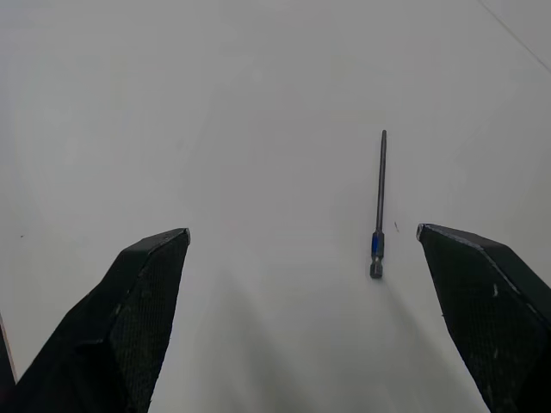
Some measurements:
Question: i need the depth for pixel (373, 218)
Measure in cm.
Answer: Close to 19.0 cm.

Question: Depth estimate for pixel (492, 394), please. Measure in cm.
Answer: I'd estimate 6.8 cm.

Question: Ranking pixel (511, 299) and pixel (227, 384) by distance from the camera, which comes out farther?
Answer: Pixel (227, 384) is the more distant one.

